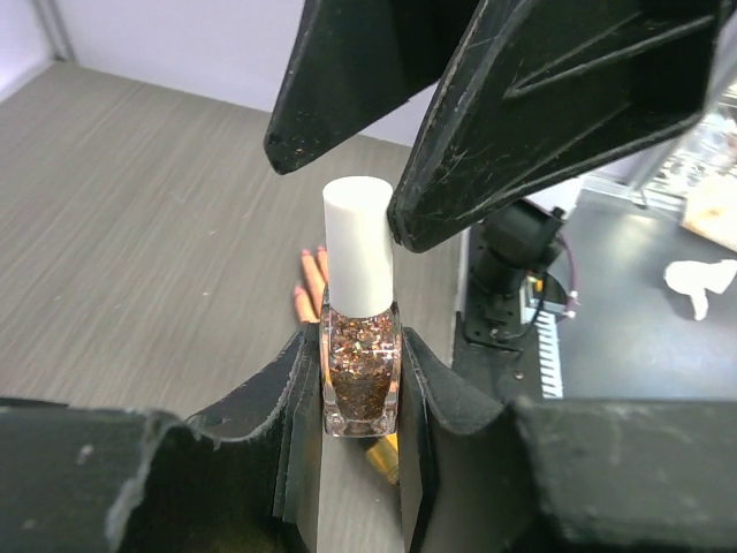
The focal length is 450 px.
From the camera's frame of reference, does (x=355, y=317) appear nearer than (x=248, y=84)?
Yes

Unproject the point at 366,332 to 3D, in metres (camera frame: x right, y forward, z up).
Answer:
(-0.001, 0.110, -0.013)

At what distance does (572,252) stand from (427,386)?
62.8 centimetres

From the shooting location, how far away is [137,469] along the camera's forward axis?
0.035 meters

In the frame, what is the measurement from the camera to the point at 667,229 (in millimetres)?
716

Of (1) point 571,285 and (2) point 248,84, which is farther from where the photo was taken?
(2) point 248,84

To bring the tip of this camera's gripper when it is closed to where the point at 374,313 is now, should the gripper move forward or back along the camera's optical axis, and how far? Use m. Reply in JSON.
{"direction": "back", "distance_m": 0.040}

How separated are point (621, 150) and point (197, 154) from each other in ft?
2.123

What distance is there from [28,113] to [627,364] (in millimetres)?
887

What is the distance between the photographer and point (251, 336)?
1.603 feet

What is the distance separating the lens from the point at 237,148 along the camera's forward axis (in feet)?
2.222

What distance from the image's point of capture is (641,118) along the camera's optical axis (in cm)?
10.9

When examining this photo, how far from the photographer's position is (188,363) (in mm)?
459

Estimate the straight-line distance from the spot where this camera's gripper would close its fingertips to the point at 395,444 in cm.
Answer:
26.9

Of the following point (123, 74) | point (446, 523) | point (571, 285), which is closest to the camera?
point (446, 523)

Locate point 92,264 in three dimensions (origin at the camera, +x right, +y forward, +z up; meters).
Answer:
(-0.317, 0.512, 0.016)

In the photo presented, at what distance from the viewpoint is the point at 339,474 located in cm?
41.6

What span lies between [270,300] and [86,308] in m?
0.192

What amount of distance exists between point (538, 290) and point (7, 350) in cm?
60.3

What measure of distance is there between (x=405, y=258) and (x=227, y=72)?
1.479ft

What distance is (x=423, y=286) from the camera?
0.570 meters

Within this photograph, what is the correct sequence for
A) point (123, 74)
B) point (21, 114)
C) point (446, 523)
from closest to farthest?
point (446, 523)
point (21, 114)
point (123, 74)

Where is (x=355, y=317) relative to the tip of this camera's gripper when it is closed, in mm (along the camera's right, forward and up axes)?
(0, -40, 9)

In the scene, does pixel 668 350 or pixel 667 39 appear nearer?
pixel 667 39

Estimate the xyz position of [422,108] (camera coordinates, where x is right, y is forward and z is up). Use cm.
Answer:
(8.5, 73.3, 27.6)

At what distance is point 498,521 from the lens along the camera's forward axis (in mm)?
39

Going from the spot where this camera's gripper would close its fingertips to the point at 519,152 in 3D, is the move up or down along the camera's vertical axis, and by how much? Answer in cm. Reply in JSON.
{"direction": "up", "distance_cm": 4.7}
